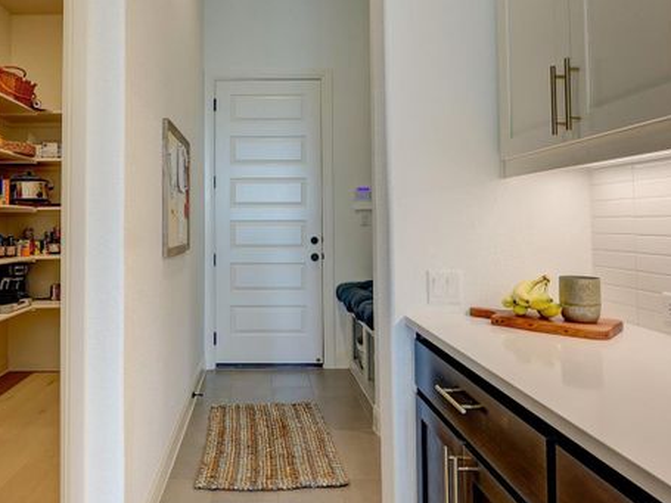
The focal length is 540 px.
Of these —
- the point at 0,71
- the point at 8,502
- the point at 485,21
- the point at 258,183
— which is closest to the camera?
the point at 485,21

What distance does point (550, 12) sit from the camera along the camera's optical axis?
143 cm

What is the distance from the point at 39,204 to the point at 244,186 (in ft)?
4.96

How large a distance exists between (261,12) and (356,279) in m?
2.24

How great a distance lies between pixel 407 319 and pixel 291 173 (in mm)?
2697

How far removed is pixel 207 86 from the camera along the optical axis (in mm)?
4062

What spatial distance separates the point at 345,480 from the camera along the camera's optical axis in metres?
2.51

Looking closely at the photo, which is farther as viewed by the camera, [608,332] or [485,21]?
[485,21]

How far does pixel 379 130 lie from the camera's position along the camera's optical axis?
6.08 ft

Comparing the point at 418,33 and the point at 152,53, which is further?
the point at 152,53

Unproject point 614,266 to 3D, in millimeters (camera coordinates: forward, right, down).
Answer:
(1733, 795, 31)

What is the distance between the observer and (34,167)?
147 inches

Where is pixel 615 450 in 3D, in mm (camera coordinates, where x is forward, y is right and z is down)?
(795, 355, 254)

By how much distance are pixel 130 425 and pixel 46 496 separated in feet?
2.82

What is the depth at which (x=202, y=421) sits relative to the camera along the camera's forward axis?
3.14 m

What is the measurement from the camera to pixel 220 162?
4126 millimetres

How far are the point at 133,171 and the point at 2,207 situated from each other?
1948mm

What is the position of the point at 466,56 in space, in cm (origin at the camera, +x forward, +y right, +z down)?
(175, 40, -63)

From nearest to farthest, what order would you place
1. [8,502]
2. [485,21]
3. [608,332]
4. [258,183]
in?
[608,332], [485,21], [8,502], [258,183]

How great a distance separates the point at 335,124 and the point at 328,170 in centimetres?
37

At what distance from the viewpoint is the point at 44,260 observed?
3.79 metres

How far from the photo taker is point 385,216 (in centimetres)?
180

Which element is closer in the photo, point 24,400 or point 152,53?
point 152,53
